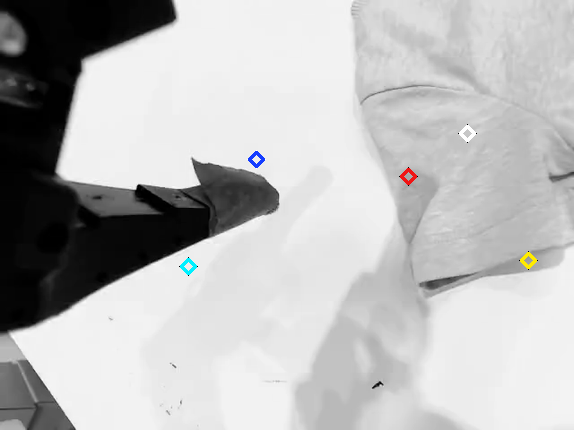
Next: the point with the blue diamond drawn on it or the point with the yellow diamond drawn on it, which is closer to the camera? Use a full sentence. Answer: When the point with the blue diamond drawn on it and the point with the yellow diamond drawn on it are compared by distance to the camera, the closer is the point with the yellow diamond drawn on it.
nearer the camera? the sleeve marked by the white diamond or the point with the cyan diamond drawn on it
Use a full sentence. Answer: In the depth comparison of the sleeve marked by the white diamond and the point with the cyan diamond drawn on it, the closer one is the sleeve marked by the white diamond.
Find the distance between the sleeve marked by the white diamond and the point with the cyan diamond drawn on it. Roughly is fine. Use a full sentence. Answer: The actual distance between the sleeve marked by the white diamond and the point with the cyan diamond drawn on it is close to 18cm.
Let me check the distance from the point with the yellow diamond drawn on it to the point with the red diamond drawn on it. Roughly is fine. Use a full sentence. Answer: In the real scene, the point with the yellow diamond drawn on it and the point with the red diamond drawn on it are separated by 5cm, point to point.
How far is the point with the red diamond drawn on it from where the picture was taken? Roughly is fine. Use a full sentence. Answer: Measured from the camera, the point with the red diamond drawn on it is 15cm away.
